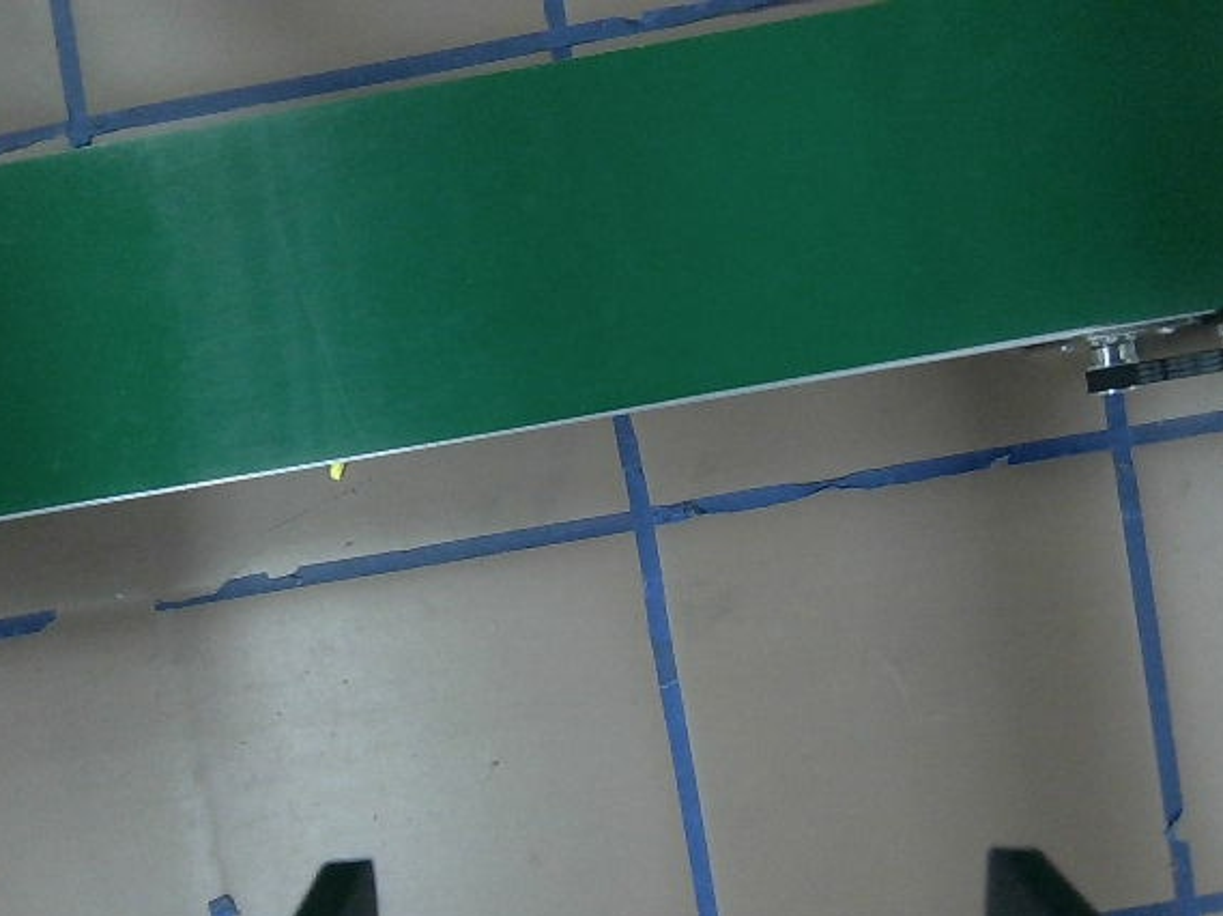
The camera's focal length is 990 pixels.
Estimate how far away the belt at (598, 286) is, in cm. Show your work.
Physical size ≈ 14.6 cm
Endpoints: (561, 65), (619, 408)
Size in pixels = √((619 − 561)² + (408 − 65)²) = 348 px
Depth = focal length × physical size ÷ size in pixels = 990 × 14.6 ÷ 348 = 41.5 cm
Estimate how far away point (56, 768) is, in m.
0.510
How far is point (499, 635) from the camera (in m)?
0.502
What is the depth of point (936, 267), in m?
0.415
